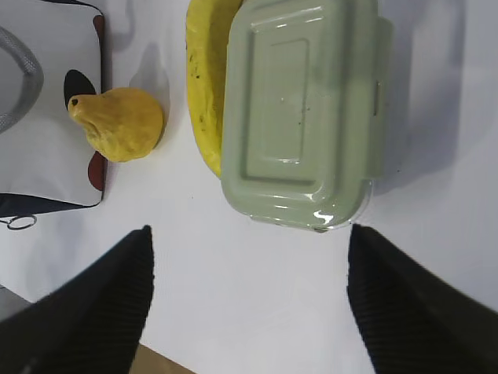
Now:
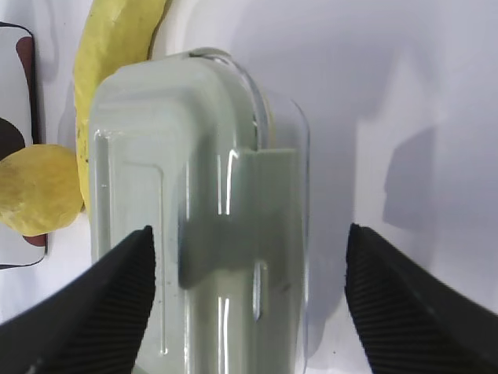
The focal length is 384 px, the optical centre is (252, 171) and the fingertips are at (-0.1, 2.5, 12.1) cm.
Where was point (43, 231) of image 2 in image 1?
[129, 155]
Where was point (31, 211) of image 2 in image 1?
[126, 134]
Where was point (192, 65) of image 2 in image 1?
out of view
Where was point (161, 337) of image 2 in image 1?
[299, 146]
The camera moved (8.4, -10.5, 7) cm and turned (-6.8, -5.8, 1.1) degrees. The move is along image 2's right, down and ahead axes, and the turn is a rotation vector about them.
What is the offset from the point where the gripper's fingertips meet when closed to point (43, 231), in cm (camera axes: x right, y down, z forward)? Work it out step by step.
Same point in image 1: (129, 155)
Lens distortion: small
With the camera's turn undone = (129, 155) rotated by (6.8, 5.8, -1.1) degrees = (169, 112)
Disparity in x = 169 - 43 = 126 px
Pixels from centre = 169 - 252 = -83 px
Depth = (focal length * move right - pixels from centre * move ahead) / disparity = (384 * 8.4 - (-83) * 7) / 126 = (3225.6 - (-581)) / 126 = 3806.6 / 126 = 30.2 cm
Right of the camera ≈ -16.2 cm
Down from the camera ≈ 4.6 cm
From the fingertips = (right, down, depth) - fingertips = (-16.2, 4.6, 30.2) - (-0.1, 2.5, 12.1) = (-16.1, 2.1, 18.1) cm
Would closing now pinch that exact spot? no
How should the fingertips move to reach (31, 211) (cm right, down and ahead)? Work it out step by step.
Same point in image 1: (126, 134)
Lens distortion: small
With the camera's turn undone = (126, 134) rotated by (6.8, 5.8, -1.1) degrees = (165, 91)
Disparity in x = 165 - 31 = 134 px
Pixels from centre = 165 - 252 = -87 px
Depth = (focal length * move right - pixels from centre * move ahead) / disparity = (384 * 8.4 - (-87) * 7) / 134 = (3225.6 - (-609)) / 134 = 3834.6 / 134 = 28.6 cm
Right of the camera ≈ -16.2 cm
Down from the camera ≈ 2.9 cm
From the fingertips = (right, down, depth) - fingertips = (-16.2, 2.9, 28.6) - (-0.1, 2.5, 12.1) = (-16.1, 0.4, 16.5) cm
Would closing now pinch that exact spot? no
